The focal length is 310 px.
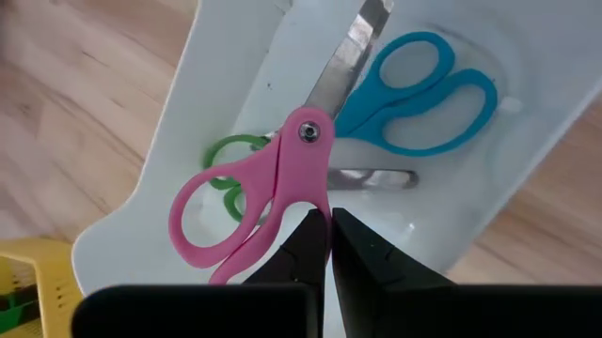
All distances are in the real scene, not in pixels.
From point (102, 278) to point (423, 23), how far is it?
0.206 m

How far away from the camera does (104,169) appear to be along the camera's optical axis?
0.876 ft

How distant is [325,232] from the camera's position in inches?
3.36

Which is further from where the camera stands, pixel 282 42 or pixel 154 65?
pixel 154 65

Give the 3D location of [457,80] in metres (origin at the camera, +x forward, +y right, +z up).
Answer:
(0.136, 0.070, 0.041)

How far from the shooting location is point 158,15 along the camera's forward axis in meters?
0.224

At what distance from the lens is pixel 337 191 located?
169 mm

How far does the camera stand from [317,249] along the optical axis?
74mm

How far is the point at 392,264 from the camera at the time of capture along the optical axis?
66mm

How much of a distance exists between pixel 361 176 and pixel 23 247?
30.0 cm

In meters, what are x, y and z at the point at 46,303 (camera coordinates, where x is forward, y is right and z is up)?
(0.222, -0.189, -0.097)

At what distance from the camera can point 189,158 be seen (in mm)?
179

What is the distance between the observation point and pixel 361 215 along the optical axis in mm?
165

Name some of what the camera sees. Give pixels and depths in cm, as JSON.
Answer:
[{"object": "white plastic tray", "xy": [188, 122], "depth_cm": 16.4}]

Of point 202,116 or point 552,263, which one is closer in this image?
point 552,263

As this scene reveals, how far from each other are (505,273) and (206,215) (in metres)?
0.177

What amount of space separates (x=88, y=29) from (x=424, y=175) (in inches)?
11.71

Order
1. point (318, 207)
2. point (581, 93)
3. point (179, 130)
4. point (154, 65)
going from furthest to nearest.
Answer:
point (154, 65) → point (179, 130) → point (581, 93) → point (318, 207)
